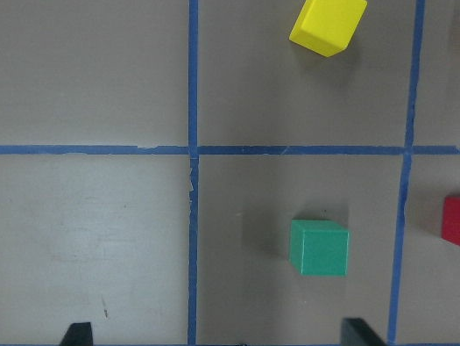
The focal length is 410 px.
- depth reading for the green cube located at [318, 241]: 43.3 centimeters
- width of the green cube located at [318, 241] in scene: 6.2 centimeters
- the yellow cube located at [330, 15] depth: 39.9 centimeters
